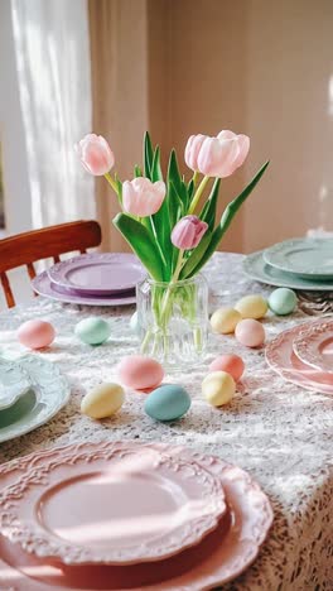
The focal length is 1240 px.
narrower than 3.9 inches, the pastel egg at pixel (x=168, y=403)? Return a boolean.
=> True
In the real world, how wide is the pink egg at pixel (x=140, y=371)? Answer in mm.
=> Around 46 millimetres, I'd say.
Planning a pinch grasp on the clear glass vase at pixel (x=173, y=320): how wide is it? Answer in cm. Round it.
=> 10 centimetres
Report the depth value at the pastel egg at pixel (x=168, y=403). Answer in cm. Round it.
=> The camera is 154 centimetres from the pastel egg at pixel (x=168, y=403).
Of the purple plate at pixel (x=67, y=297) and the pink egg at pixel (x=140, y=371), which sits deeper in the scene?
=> It would be the purple plate.
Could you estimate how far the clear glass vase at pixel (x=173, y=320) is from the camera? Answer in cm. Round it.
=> Approximately 175 centimetres.
